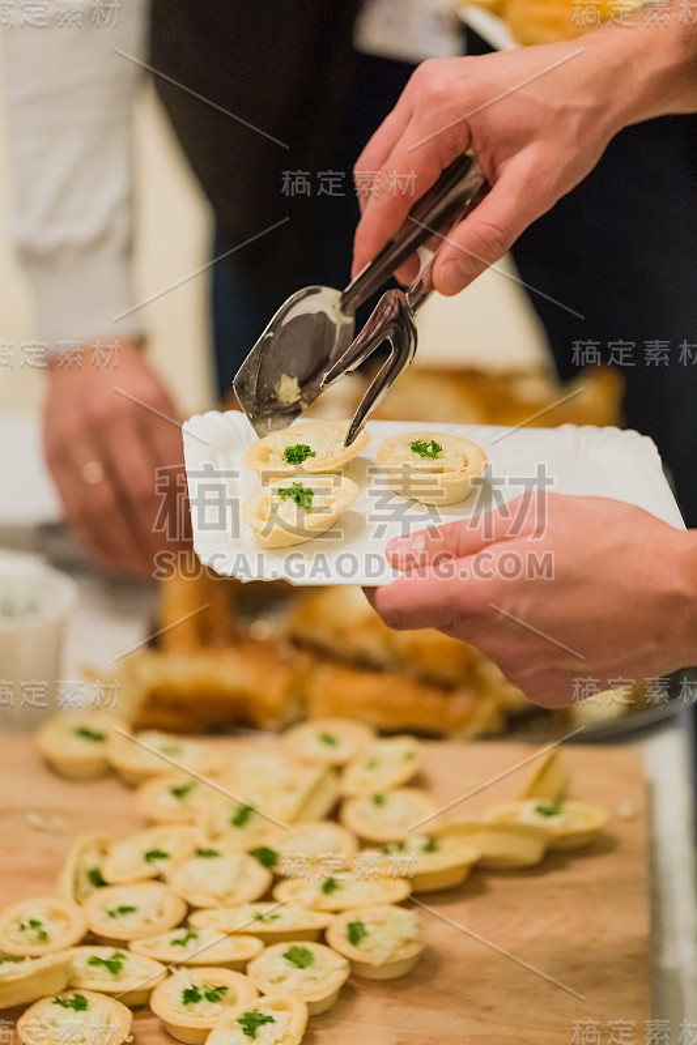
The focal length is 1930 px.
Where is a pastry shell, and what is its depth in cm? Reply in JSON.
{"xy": [309, 438], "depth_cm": 69.2}
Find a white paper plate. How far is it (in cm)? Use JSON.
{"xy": [395, 514], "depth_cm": 68.8}
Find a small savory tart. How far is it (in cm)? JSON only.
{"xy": [266, 921], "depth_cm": 79.2}
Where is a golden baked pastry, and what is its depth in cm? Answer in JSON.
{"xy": [199, 947], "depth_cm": 77.3}
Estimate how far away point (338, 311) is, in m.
0.695
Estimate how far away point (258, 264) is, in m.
0.854
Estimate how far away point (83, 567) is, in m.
1.016
